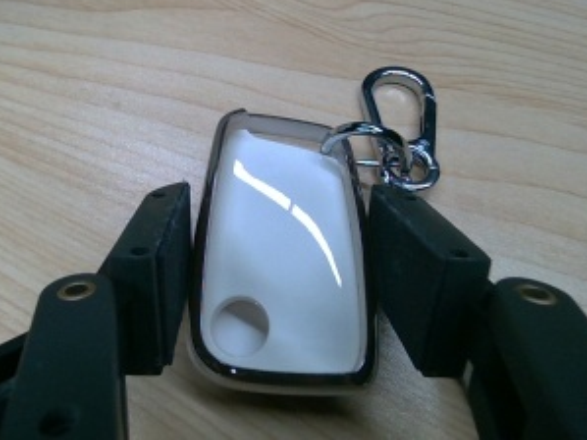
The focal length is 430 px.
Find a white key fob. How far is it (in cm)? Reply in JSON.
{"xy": [281, 297], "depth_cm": 8.4}
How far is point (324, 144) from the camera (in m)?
0.101
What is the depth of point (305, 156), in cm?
9.9
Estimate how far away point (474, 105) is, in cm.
13.4
